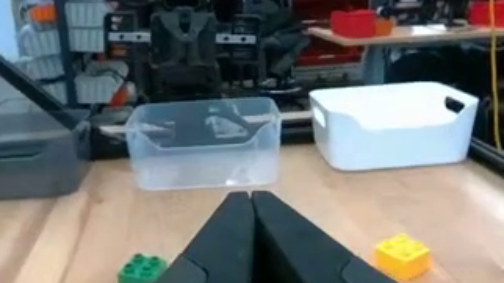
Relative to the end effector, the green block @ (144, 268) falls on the left.
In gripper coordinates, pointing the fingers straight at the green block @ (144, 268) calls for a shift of 5.3 centimeters to the left and 19.1 centimeters down.
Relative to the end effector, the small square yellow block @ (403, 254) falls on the right.
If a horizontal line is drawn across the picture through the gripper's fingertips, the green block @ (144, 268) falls below it.
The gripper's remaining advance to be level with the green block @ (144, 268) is 24.1 centimeters.
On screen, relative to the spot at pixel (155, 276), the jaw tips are higher.
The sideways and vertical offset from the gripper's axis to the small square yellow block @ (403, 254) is 14.9 centimeters to the right and 17.7 centimeters down.
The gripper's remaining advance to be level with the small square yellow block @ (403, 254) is 23.9 centimeters.
